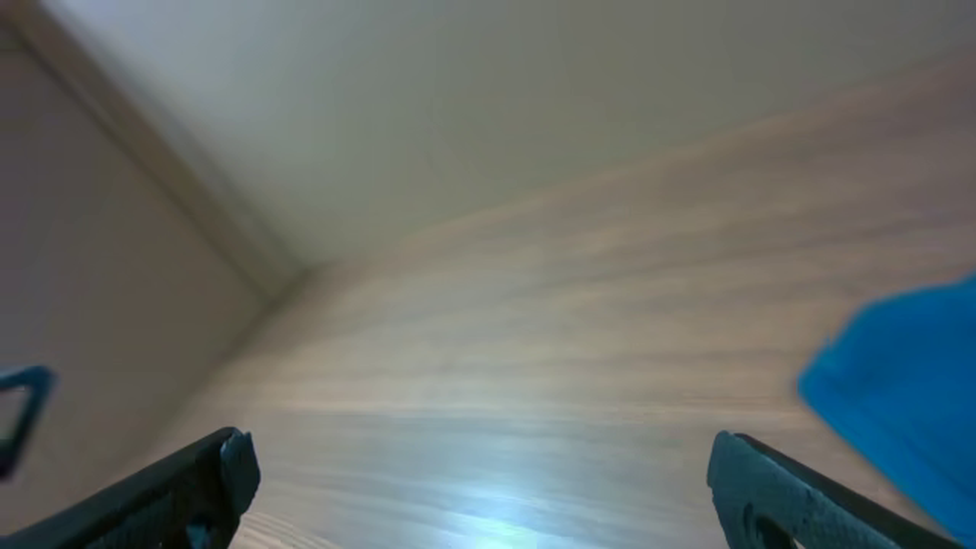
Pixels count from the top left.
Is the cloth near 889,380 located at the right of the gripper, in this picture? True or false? true
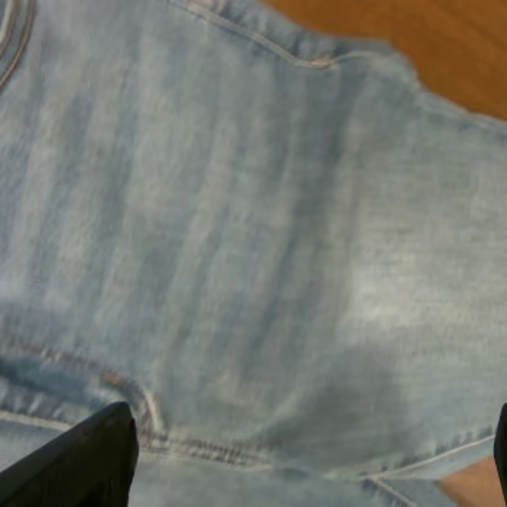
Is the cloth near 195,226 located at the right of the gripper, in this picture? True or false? false
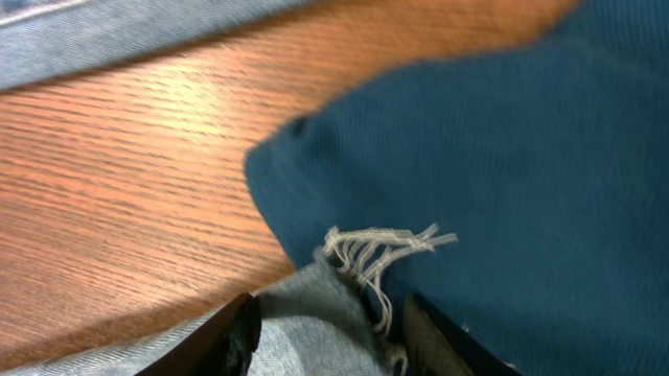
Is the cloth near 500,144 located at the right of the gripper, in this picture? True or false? true
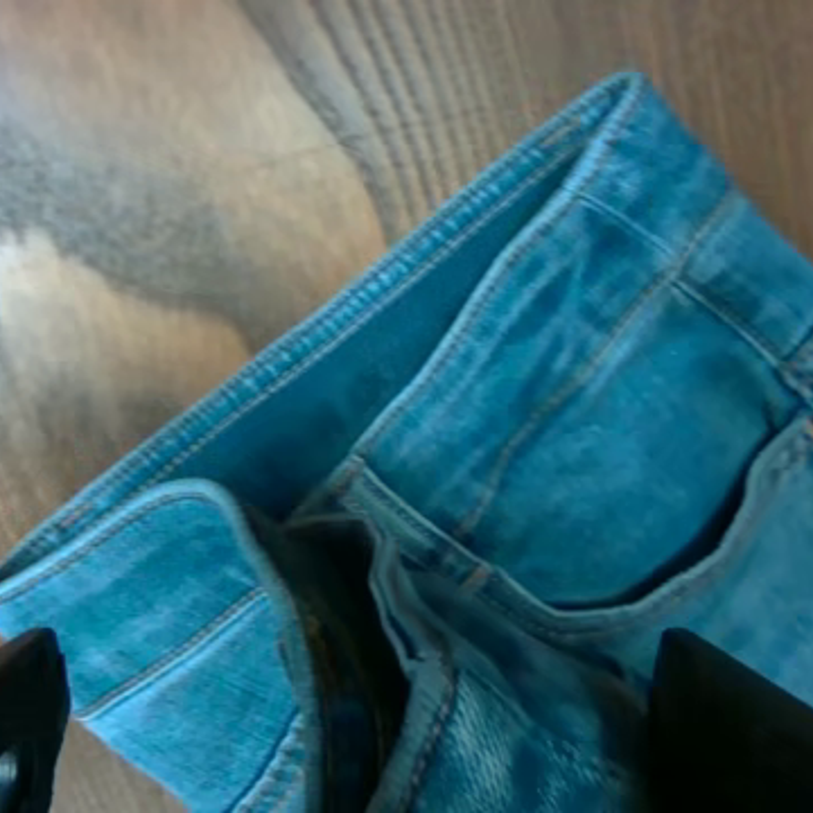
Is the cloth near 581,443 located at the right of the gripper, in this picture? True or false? true
